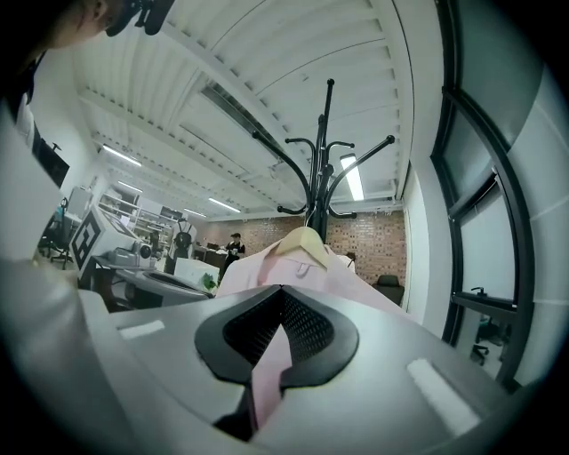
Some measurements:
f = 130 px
What's farther from the viewpoint: pixel x=327, y=103 or pixel x=334, y=127?
Answer:
pixel x=334, y=127
Which of these is closer to the viewer: pixel x=324, y=105 or pixel x=170, y=169?
Answer:
pixel x=324, y=105
i need the depth for pixel x=338, y=203
Report lengths in metres. Leave out the unit.
Answer:
3.10
From the camera, how far is pixel x=317, y=187 in metres? Leave out the unit.
Answer:
0.32
Give the depth of pixel x=221, y=267 relative to the camera. Report lengths in metres. Leave out the unit.
Answer:
2.51
